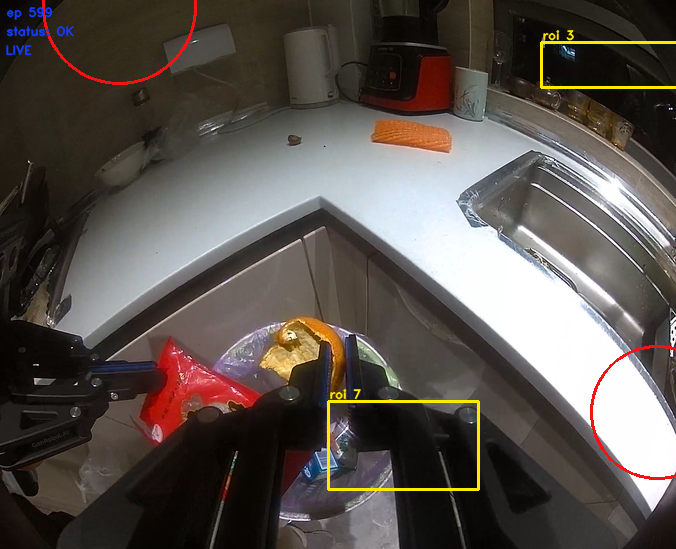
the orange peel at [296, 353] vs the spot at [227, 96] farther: The spot at [227, 96].
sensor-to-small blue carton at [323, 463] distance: 14.0 inches.
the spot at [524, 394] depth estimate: 6.6 inches.
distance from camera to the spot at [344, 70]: 22.6 inches.
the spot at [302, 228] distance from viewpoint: 12.6 inches.
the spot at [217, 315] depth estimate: 12.4 inches.
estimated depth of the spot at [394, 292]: 11.3 inches.
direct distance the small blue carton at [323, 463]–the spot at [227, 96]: 36.2 inches.
